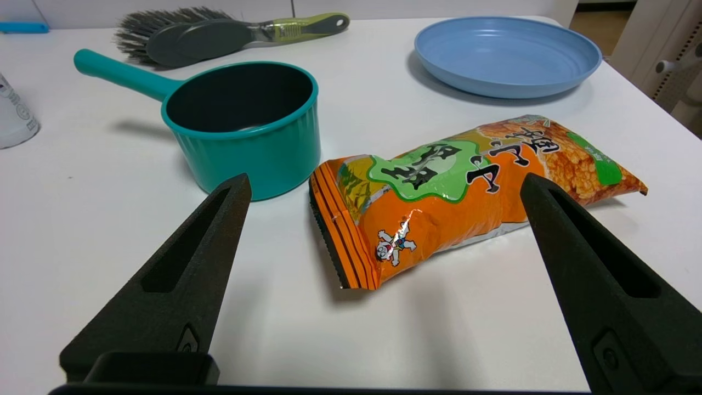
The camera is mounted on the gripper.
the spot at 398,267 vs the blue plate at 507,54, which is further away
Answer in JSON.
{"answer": "blue plate at 507,54"}
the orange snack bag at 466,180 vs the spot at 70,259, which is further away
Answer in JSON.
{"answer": "spot at 70,259"}
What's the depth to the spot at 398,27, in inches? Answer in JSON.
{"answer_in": 21.1}
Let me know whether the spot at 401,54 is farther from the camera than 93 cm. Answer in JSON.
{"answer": false}
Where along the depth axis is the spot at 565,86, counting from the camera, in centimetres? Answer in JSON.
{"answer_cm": 34.1}
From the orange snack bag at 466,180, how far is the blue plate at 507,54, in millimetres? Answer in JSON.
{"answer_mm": 325}
